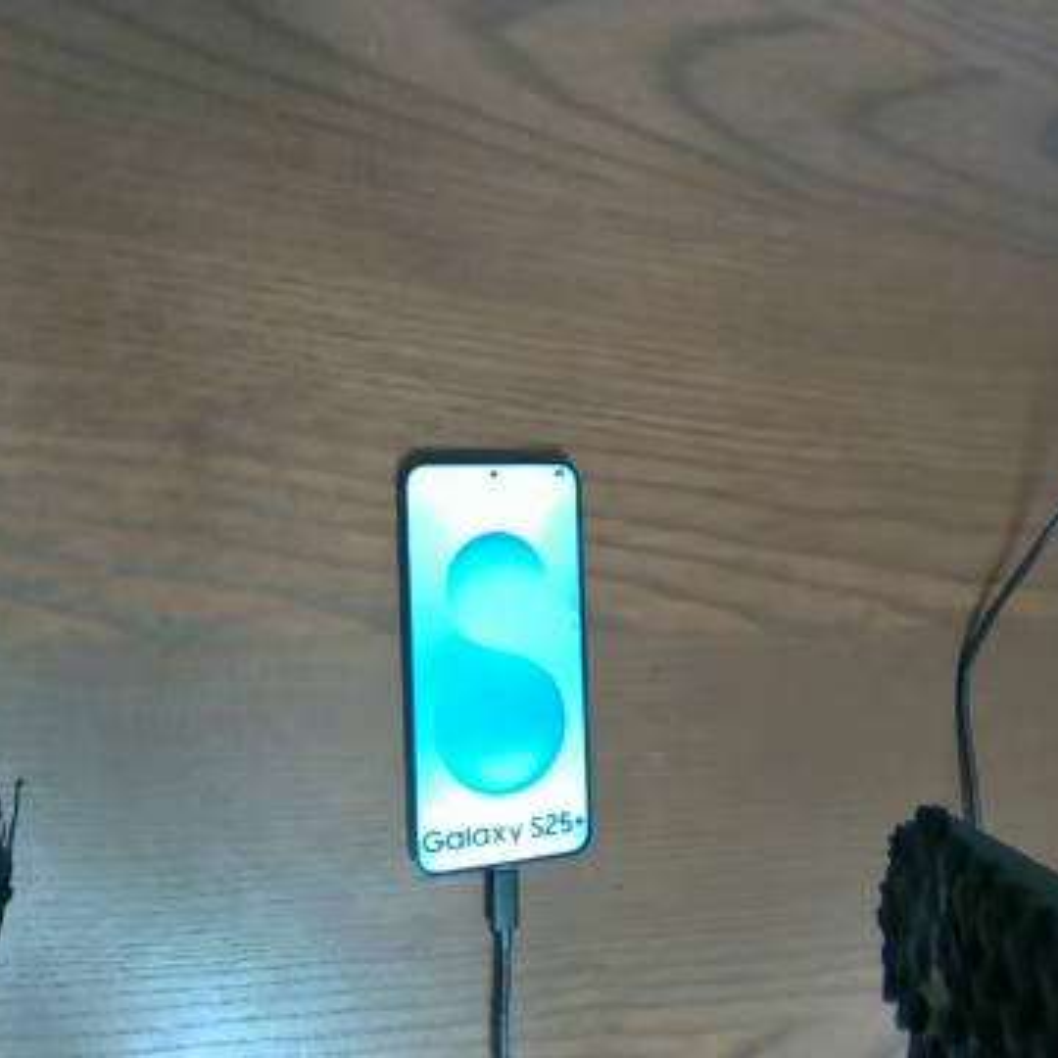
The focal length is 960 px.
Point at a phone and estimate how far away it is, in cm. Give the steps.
Position in the image: (489, 542)
Edge pixels: (487, 454), (502, 862)
Size in pixels = √((502 - 487)² + (862 - 454)²) = 408 px
True size ≈ 15.9 cm
Distance from the camera = focal length · true size / size in pixels = 960 · 15.9 / 408 = 37.4 cm
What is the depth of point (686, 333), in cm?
41.9
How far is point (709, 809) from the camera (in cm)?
41.4
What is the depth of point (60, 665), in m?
0.323
